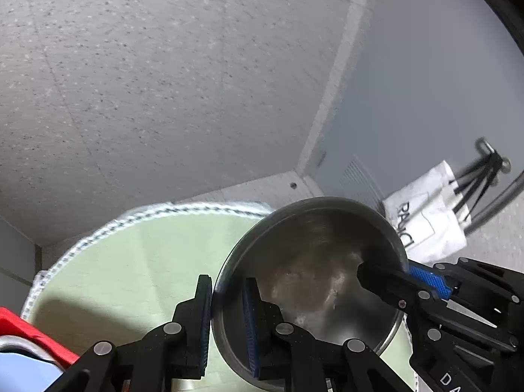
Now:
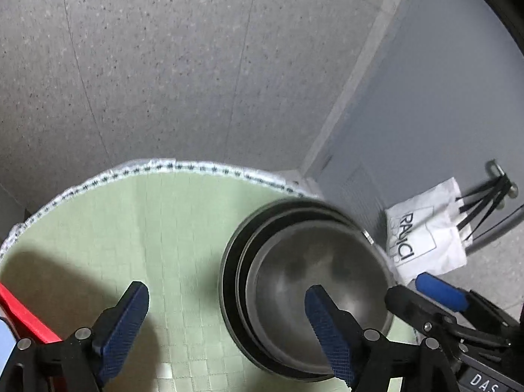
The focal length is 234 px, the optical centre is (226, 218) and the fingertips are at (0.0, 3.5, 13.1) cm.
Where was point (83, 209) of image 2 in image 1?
[98, 257]
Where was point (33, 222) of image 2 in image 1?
[56, 273]
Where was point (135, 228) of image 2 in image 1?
[146, 269]
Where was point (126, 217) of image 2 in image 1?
[137, 260]
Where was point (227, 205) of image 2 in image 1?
[222, 239]
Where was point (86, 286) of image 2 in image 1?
[113, 324]
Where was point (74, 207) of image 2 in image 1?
[89, 256]
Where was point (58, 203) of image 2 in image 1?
[75, 253]
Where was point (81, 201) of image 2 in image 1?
[95, 250]
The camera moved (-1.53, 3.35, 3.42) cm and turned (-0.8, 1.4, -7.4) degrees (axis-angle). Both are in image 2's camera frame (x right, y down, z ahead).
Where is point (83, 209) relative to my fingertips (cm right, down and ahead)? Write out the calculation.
Same point in image 1: (98, 257)
Lens distortion: too large to triangulate
Estimated depth ≈ 22.9 cm
Right of the camera ≈ -16.3 cm
Down from the camera ≈ -1.1 cm
From the fingertips = (right, down, depth) − fingertips = (-16.3, -1.1, 22.9) − (0.0, 3.5, 13.1) = (-16.3, -4.6, 9.8) cm
Would closing now pinch that exact spot? no
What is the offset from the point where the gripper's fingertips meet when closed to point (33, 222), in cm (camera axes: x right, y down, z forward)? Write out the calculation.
Same point in image 1: (56, 273)
Lens distortion: too large to triangulate
Estimated depth ≈ 20.7 cm
Right of the camera ≈ -22.9 cm
Down from the camera ≈ 0.5 cm
From the fingertips = (right, down, depth) − fingertips = (-22.9, 0.5, 20.7) − (0.0, 3.5, 13.1) = (-22.9, -3.0, 7.6) cm
Would closing now pinch that exact spot? no
